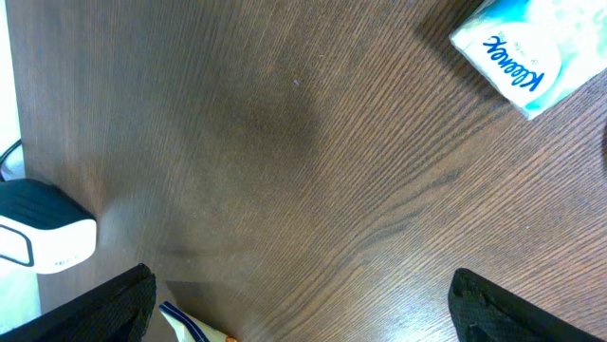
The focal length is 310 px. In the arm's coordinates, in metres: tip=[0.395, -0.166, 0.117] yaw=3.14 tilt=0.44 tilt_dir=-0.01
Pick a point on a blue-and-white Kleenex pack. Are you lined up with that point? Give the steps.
Blue-and-white Kleenex pack: at (532, 42)
Spot straight below the gripper: (383, 153)
Gap right in the picture ≈ 0.058 m
Gap up in the picture ≈ 0.068 m
Picture right, in the arm's axes = (cos(yaw), sin(yaw)) = (cos(3.14), sin(3.14)) = (-1.000, 0.002)
Picture up, in the arm's axes = (-sin(yaw), cos(yaw)) = (-0.002, -1.000)
Move = gap right · picture right + gap up · picture up = 0.058 · (-1.000, 0.002) + 0.068 · (-0.002, -1.000) = (-0.058, -0.068) m
Target = tip + move = (0.395, -0.166) + (-0.058, -0.068) = (0.337, -0.234) m
Length of the move = √((-0.058)² + (-0.068)²) = 0.089 m
Lined up (within 0.02 m)? 0.089 ≥ 0.02, so no
